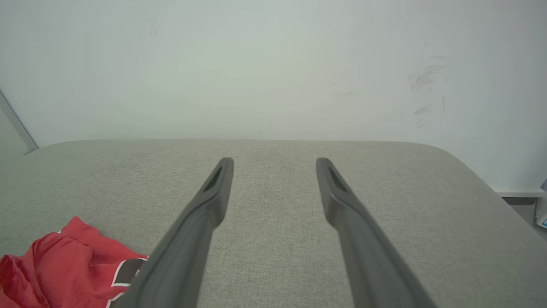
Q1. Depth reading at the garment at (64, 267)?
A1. About 20.6 centimeters

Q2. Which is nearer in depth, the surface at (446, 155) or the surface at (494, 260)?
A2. The surface at (494, 260)

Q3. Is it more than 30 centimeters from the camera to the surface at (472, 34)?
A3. Yes

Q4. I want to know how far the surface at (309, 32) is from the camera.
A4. About 52.2 centimeters

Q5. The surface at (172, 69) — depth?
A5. About 60.9 centimeters

